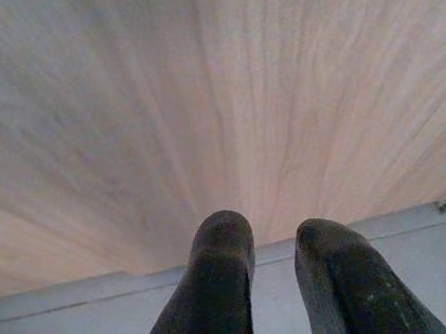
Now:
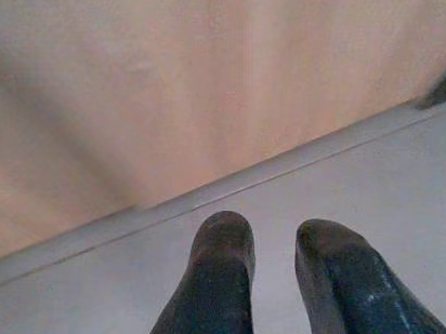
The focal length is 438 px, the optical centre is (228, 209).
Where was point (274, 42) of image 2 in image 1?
[274, 166]
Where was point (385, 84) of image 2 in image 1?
[404, 193]
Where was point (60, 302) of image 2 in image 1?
out of view
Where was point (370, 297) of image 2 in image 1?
on the gripper
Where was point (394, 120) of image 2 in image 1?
[414, 218]
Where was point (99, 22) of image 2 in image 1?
[76, 154]
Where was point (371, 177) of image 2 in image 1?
hidden
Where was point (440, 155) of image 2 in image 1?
out of view
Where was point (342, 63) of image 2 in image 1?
[354, 179]
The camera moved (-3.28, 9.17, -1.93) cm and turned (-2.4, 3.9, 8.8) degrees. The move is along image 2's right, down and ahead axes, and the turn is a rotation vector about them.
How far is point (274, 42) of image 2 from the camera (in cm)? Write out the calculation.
Match in image 1: (274, 166)
Lens distortion: small
Without the rotation = (274, 166) rotated by (2.4, -3.9, -8.8) degrees = (236, 143)
Parallax in y = 143 - 42 = 101 px
Pixels from centre = 143 - 209 = -66 px
Depth = (focal length · move down - pixels from centre · move ahead) / parallax = (438 · 9.17 - (-66) · (-1.93)) / 101 = (4016.46 - 127.38) / 101 = 3889.08 / 101 = 38.5 cm
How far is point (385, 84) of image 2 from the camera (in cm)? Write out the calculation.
Match in image 1: (404, 193)
Lens distortion: small
Without the rotation = (404, 193) rotated by (2.4, -3.9, -8.8) degrees = (365, 151)
Parallax in y = 151 - 84 = 67 px
Pixels from centre = 151 - 209 = -58 px
Depth = (focal length · move down - pixels from centre · move ahead) / parallax = (438 · 9.17 - (-58) · (-1.93)) / 67 = (4016.46 - 111.94) / 67 = 3904.52 / 67 = 58.3 cm
